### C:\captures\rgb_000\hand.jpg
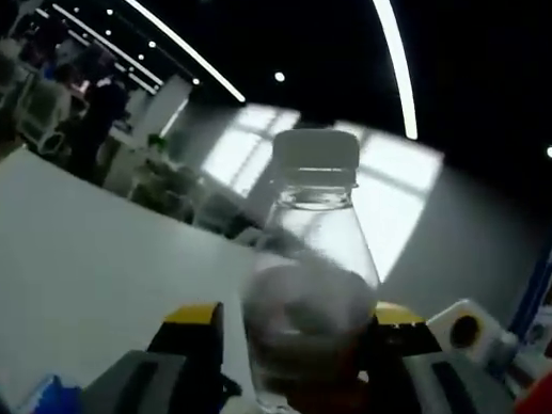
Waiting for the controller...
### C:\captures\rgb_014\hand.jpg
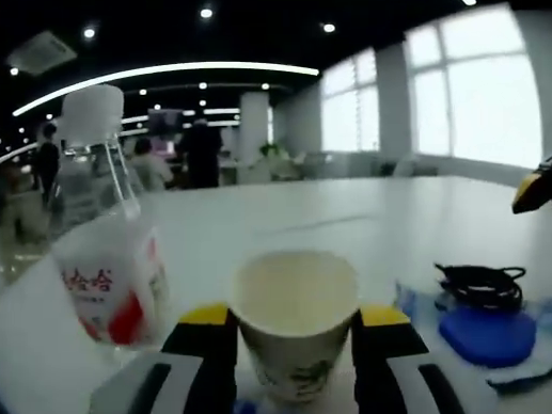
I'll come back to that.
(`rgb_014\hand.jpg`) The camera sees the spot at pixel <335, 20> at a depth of 2.53 m.
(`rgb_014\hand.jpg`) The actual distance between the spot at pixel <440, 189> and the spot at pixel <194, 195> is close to 1.05 m.
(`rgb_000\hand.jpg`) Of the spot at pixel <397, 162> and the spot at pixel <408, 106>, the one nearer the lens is the spot at pixel <408, 106>.
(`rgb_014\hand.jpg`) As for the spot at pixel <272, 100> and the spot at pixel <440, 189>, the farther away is the spot at pixel <272, 100>.
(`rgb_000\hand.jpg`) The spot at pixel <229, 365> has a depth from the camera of 0.41 m.
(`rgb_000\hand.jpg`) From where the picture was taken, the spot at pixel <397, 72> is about 1.46 m away.
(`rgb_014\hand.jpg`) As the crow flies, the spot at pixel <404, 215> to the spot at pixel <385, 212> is 0.05 m.
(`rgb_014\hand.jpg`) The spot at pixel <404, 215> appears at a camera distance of 0.48 m.
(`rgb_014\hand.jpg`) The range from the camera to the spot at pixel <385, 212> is 0.50 m.
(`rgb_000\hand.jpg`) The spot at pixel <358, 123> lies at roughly 2.98 m from the camera.
